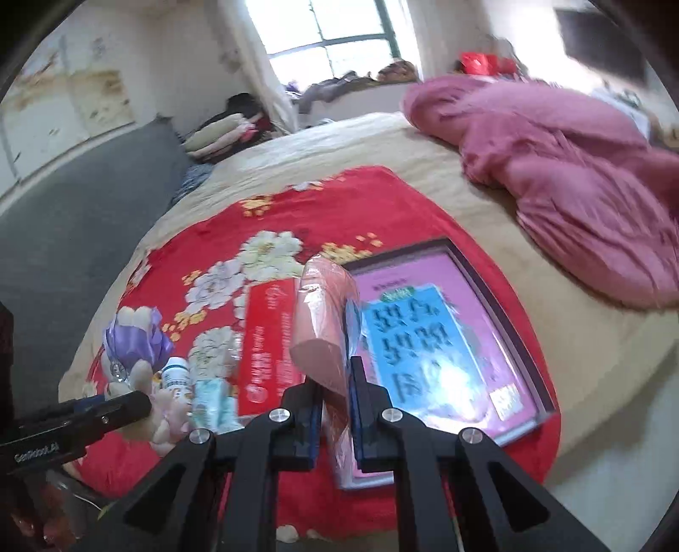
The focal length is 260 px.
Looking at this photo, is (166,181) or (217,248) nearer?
(217,248)

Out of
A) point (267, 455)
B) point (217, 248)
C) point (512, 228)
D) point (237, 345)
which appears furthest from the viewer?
point (217, 248)

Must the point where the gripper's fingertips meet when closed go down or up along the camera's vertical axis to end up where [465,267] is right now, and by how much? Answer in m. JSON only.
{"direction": "up", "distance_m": 0.079}

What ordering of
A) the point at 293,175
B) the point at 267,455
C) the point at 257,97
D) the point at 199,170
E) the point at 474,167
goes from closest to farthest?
the point at 267,455 < the point at 474,167 < the point at 293,175 < the point at 199,170 < the point at 257,97

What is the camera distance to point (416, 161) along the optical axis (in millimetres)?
715

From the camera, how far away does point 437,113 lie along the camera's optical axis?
715mm

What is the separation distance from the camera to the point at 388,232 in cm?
47.7

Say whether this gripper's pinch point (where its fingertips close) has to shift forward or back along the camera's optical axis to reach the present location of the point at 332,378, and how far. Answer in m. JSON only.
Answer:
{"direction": "back", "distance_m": 0.051}

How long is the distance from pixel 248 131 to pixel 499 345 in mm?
2048

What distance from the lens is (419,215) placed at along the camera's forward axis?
490 millimetres

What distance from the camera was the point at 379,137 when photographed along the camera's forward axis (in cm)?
100.9

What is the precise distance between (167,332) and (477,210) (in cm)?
69.2

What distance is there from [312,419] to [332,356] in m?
0.02

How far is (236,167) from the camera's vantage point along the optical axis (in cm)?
127.7

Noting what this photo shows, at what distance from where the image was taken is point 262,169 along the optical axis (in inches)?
42.01

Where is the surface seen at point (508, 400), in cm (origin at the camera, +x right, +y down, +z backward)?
(18.7, 11.2, -22.2)

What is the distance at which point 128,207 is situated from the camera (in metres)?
0.91

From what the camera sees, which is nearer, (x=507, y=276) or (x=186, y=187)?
(x=507, y=276)

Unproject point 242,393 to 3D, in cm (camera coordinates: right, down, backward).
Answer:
(-9.0, 9.2, -22.6)

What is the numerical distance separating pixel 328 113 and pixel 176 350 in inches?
111.96

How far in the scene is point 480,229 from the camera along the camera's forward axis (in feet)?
1.40

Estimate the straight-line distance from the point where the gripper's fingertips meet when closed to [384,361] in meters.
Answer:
0.19

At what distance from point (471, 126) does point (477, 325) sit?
654 millimetres

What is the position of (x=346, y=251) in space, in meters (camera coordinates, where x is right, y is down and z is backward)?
(0.018, -0.083, -0.471)

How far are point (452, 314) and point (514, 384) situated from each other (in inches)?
4.92

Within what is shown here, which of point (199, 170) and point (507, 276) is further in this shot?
point (199, 170)

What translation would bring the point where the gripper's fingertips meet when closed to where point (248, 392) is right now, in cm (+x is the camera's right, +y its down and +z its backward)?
(-8.5, 5.3, -9.6)
